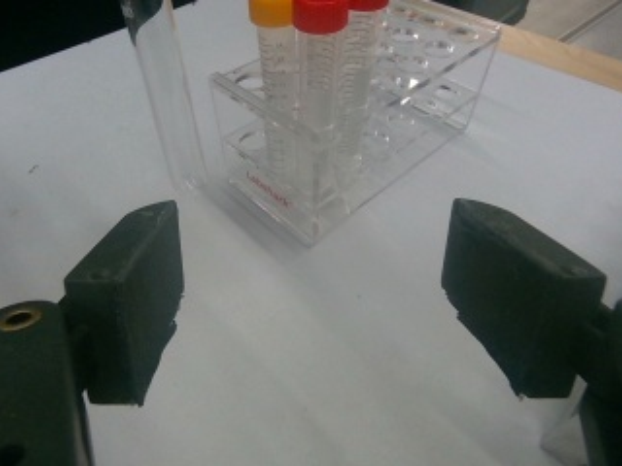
Q: Which is nearest the camera out of the surface at (53, 426) and the surface at (471, 140)?
A. the surface at (53, 426)
B. the surface at (471, 140)
A: A.
Q: What's the distance between the surface at (479, 66) and the surface at (414, 197)?
A. 0.170 meters
B. 0.062 meters
C. 0.103 meters
A: A.
Q: I'd like the distance from the camera to the surface at (479, 66).
A. 0.592 meters
B. 0.362 meters
A: B.
Q: quick q: the surface at (414, 197) under 0.2 meters from the cam?
A. Yes
B. No
A: B.
Q: Which one is more distant from the lens: the surface at (185, 332) or the surface at (597, 189)?
A. the surface at (185, 332)
B. the surface at (597, 189)
A: B.
